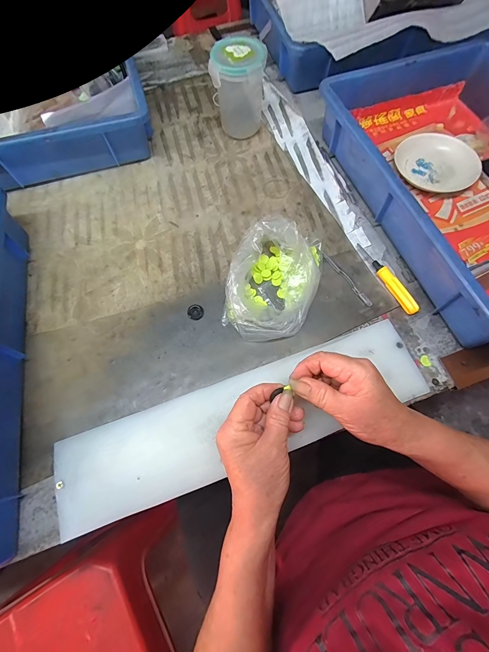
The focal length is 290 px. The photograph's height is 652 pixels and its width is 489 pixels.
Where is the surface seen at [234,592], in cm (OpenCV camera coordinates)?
(-0.8, 20.1, 21.6)

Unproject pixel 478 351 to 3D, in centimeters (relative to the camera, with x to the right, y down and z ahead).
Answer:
(27.5, 3.0, 33.6)

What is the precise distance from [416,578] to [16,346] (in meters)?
0.431

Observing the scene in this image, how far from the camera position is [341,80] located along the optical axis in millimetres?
417

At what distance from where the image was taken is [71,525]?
27.4cm

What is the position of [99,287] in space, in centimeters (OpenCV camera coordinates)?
(-19.5, -5.2, 38.7)

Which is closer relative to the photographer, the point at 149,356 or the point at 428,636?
the point at 428,636

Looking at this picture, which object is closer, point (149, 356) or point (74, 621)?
point (149, 356)

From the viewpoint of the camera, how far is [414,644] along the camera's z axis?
0.171 metres

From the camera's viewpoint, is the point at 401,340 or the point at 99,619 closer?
the point at 401,340

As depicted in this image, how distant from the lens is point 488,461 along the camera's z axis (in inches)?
9.51

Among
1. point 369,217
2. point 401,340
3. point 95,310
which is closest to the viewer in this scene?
point 401,340

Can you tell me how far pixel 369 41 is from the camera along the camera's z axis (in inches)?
15.38

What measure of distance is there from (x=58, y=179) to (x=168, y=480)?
0.463m

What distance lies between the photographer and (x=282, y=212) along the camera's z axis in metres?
0.424

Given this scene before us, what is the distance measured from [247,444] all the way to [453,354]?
268 mm

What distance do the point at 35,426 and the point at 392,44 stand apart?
71.0cm

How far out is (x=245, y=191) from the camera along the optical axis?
0.439 m

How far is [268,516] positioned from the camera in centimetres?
22.5

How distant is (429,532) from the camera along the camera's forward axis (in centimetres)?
22.9

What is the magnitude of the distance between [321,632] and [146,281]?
14.93 inches

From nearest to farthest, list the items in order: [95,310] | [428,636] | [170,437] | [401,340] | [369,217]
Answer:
[428,636] < [170,437] < [401,340] < [95,310] < [369,217]

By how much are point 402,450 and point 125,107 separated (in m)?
0.552
